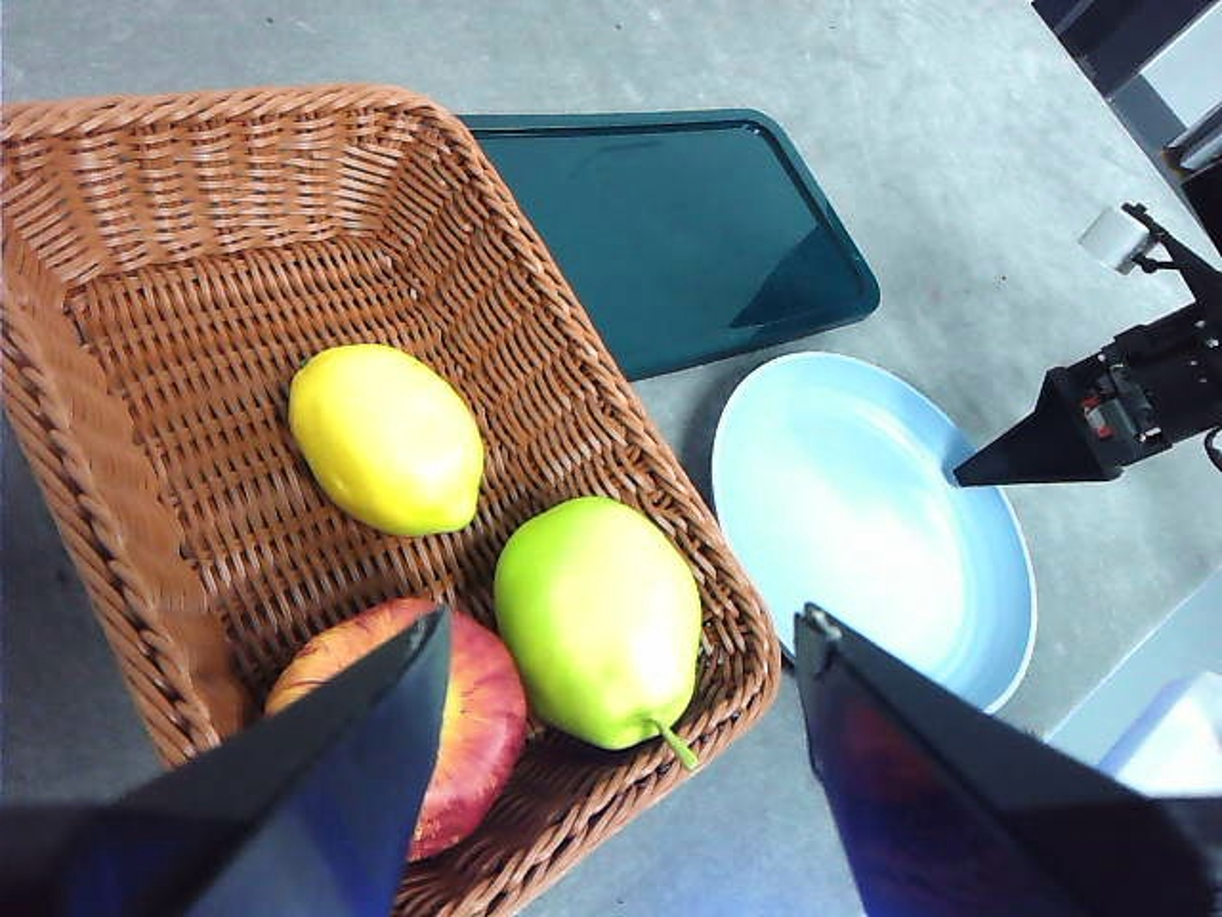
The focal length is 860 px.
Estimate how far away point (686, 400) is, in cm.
44.7
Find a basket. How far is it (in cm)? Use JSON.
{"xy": [575, 409], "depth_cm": 35.3}
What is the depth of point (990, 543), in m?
0.478
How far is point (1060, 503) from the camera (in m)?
0.555
